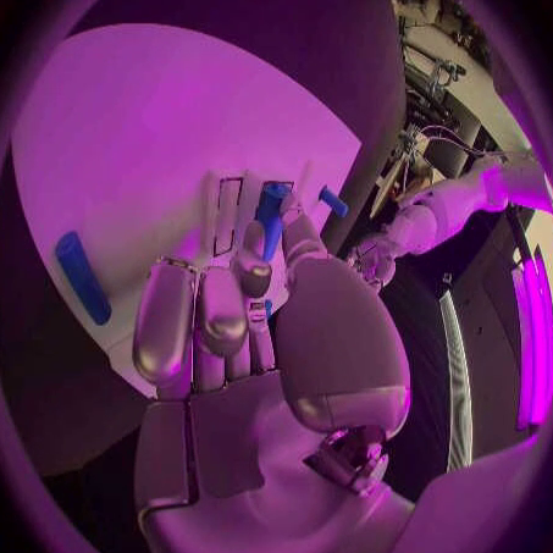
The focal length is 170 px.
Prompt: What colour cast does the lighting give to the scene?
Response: A purple or magenta cast.

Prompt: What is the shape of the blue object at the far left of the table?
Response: It is roughly cylindrical.

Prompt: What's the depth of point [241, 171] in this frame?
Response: 115 mm.

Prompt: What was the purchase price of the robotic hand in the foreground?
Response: The purchase price cannot be determined from the photo.

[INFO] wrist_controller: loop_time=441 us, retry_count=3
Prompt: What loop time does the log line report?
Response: 441 us.

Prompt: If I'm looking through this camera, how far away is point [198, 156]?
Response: 85 mm.

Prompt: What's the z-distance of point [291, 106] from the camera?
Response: 108 mm.

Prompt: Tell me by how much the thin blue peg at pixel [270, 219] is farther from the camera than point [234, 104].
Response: 51 mm.

